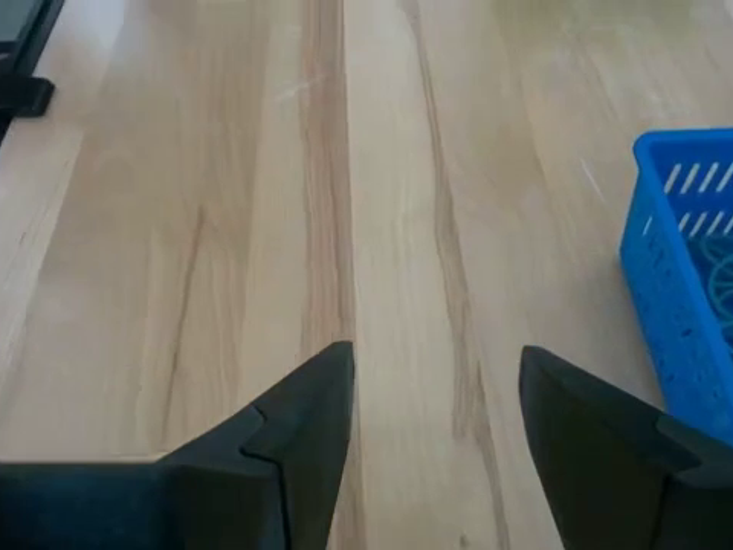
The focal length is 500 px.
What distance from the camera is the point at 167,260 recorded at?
224mm

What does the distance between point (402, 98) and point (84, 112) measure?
173 millimetres

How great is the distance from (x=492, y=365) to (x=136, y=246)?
6.47 inches

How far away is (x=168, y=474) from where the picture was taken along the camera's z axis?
1.40 inches

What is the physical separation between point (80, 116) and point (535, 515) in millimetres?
292

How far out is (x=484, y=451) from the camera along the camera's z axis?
0.173 meters

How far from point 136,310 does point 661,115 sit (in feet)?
0.888

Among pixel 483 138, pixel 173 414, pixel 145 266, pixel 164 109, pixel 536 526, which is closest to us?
pixel 536 526

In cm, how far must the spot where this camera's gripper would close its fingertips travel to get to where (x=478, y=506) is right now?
8.4

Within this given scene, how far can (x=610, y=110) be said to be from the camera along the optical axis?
0.252 meters

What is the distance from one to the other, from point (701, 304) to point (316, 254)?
146 millimetres

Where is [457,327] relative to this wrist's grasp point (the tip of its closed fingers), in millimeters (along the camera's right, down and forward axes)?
(20, 2, 89)

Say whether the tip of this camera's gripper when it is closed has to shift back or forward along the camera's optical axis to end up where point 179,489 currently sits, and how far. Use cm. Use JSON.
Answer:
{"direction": "back", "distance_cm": 7.3}

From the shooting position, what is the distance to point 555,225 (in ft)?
0.718

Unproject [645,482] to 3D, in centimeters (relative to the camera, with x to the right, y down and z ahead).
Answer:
(3.5, 2.6, 6.1)

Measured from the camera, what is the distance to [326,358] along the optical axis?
0.095 meters

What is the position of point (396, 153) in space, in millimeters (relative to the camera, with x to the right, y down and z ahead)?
(15, -60, 247)

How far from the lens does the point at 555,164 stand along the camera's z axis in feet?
0.776

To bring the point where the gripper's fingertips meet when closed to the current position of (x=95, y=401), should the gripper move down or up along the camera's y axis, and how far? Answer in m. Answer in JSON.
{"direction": "down", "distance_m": 0.029}

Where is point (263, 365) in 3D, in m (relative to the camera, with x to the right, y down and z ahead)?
(-0.040, 0.035, 0.195)

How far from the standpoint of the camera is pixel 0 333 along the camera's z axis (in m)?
0.211

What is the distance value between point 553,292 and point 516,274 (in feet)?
0.055

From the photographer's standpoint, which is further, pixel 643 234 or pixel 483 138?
pixel 483 138

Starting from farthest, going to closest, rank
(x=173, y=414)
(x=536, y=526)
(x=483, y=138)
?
(x=483, y=138) → (x=173, y=414) → (x=536, y=526)

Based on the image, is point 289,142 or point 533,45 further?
point 533,45

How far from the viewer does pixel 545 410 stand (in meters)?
0.089
